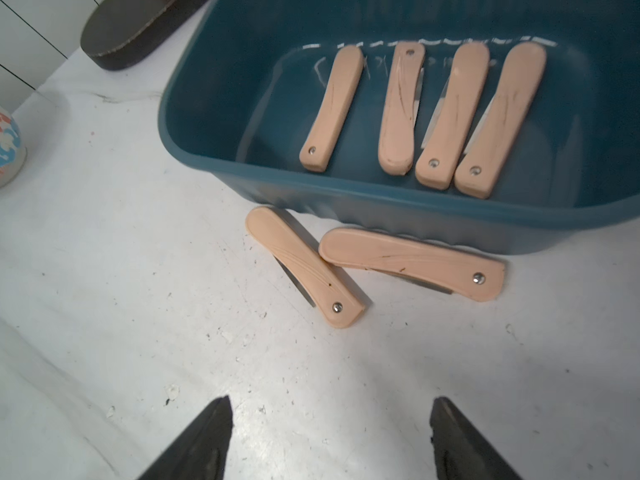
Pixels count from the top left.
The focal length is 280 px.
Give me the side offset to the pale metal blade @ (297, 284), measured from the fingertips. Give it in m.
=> left by 0.023 meters
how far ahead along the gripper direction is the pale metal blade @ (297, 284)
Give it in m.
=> 0.088 meters
